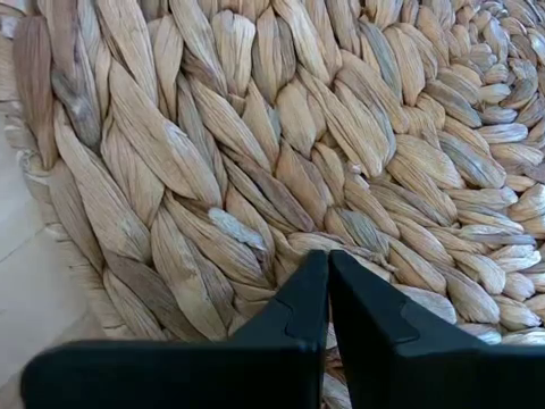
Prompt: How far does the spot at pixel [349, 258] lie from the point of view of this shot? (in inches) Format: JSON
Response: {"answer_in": 3.8}

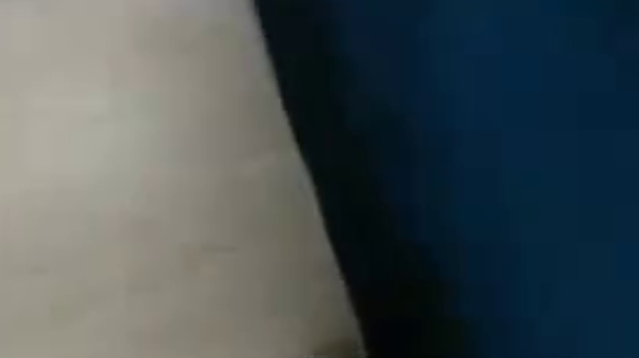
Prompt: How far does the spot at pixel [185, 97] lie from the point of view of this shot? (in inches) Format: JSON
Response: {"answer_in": 4.3}

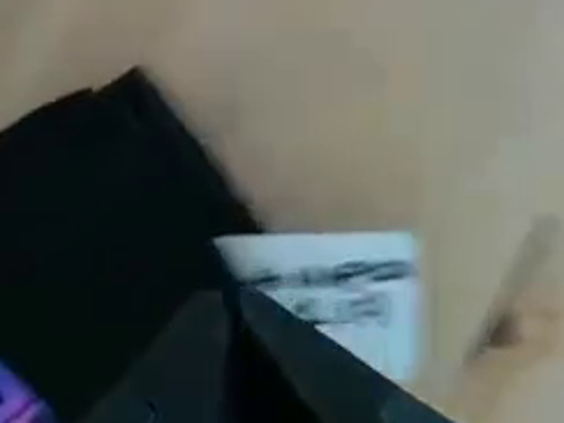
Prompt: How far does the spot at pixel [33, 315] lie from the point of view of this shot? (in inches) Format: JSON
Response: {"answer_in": 6.0}

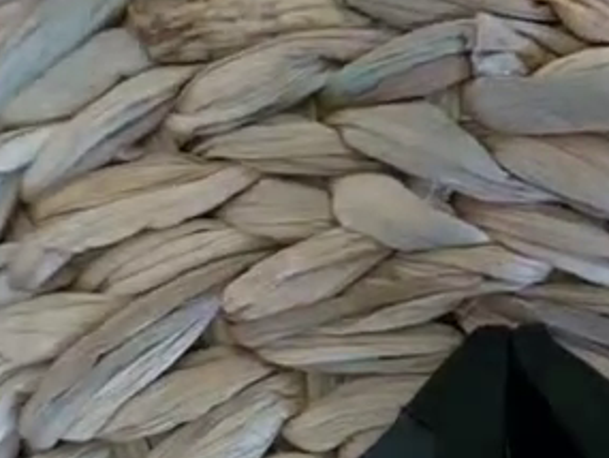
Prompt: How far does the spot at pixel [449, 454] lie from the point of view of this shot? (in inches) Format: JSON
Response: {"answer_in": 2.5}

